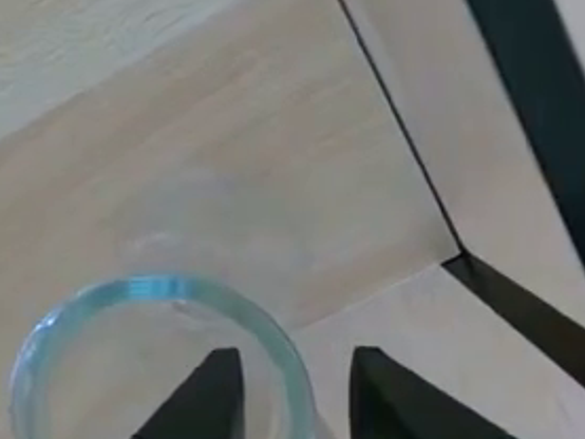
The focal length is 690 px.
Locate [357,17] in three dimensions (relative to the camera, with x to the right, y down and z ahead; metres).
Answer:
(0.024, -0.077, 0.275)

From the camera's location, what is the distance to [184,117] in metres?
0.236

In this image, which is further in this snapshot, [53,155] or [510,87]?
[53,155]

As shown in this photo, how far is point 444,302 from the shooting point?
293 mm

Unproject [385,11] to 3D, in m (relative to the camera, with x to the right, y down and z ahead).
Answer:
(0.035, -0.079, 0.275)

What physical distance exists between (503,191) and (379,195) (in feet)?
0.230

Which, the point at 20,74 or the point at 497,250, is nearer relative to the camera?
the point at 20,74

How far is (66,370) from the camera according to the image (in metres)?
0.250

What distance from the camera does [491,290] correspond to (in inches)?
8.63

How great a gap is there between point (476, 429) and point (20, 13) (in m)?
0.211

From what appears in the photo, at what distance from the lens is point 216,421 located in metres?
0.078

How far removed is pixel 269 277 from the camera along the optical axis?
0.246 m

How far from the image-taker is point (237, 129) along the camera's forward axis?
23.8cm

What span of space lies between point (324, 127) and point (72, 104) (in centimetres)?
8.7

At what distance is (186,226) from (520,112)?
0.516 feet

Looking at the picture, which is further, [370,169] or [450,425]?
[370,169]

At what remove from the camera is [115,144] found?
9.33 inches

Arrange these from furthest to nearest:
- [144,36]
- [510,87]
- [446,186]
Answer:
[446,186] → [144,36] → [510,87]

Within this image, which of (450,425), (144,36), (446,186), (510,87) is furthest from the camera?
(446,186)

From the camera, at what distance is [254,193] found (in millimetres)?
241

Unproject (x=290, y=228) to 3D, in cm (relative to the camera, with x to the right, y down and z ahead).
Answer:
(-0.1, 0.4, 24.4)

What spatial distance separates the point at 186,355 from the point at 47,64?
0.115m

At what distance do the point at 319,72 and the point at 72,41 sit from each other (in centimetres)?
8.4
